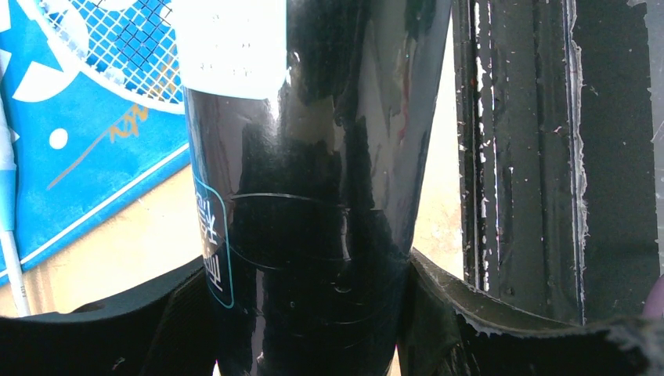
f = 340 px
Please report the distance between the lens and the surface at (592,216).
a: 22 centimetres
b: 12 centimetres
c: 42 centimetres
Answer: a
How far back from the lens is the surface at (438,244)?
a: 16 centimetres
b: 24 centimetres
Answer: b
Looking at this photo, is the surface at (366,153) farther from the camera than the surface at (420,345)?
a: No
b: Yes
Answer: a
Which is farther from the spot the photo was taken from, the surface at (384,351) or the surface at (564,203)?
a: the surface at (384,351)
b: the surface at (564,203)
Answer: b
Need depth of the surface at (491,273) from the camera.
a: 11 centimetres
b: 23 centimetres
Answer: b
